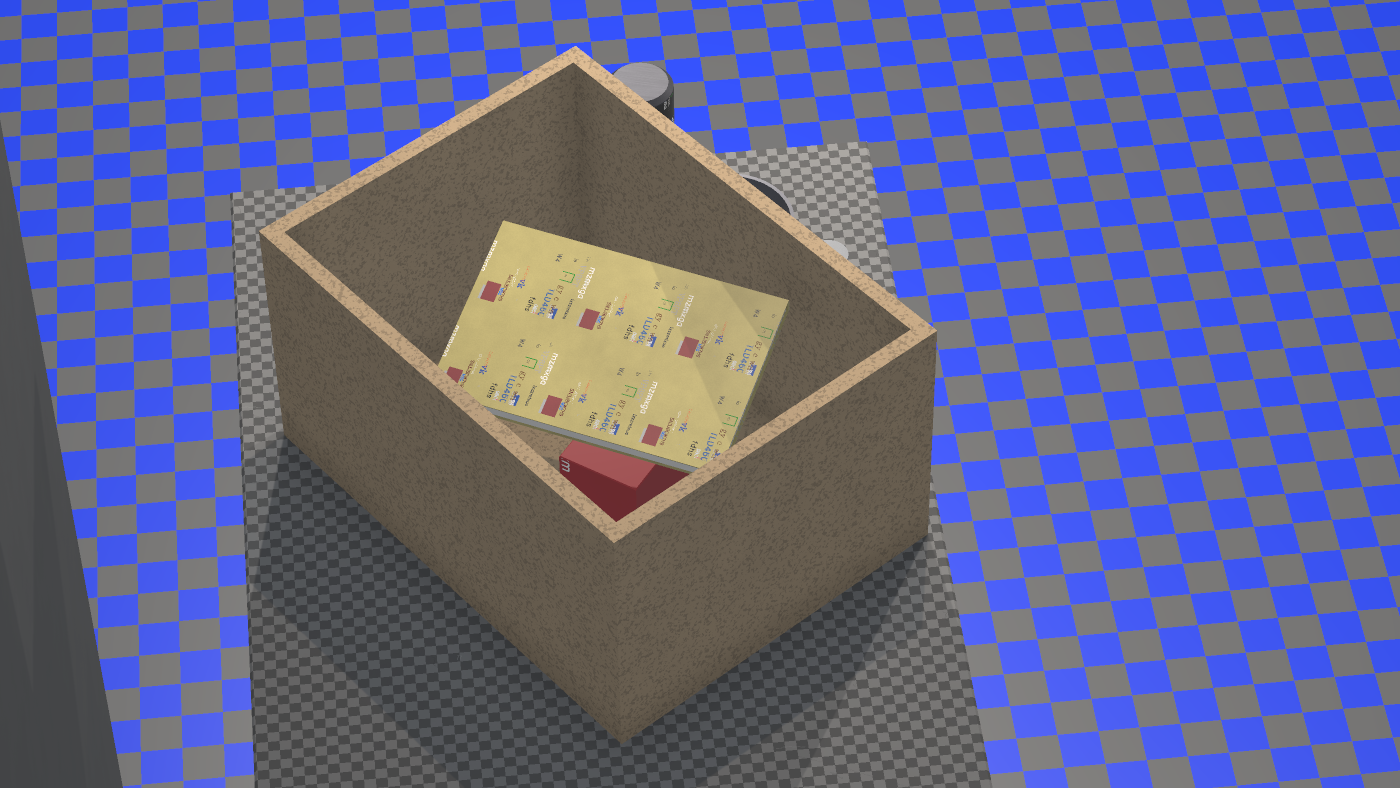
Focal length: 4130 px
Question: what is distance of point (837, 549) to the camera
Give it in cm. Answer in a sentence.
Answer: Its depth is about 301cm.

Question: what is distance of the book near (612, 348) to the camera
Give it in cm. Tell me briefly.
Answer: 300cm.

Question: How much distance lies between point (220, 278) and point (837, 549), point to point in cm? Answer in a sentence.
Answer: My estimate is 164cm.

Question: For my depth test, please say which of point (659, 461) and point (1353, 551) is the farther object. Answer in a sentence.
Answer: That would be point (1353, 551).

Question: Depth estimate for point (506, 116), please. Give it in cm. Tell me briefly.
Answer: Estimated at 311cm.

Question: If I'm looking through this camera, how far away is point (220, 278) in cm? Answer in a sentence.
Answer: I'd say 451cm.

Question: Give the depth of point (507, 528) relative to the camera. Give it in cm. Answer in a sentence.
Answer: Point (507, 528) sits about 292cm away.

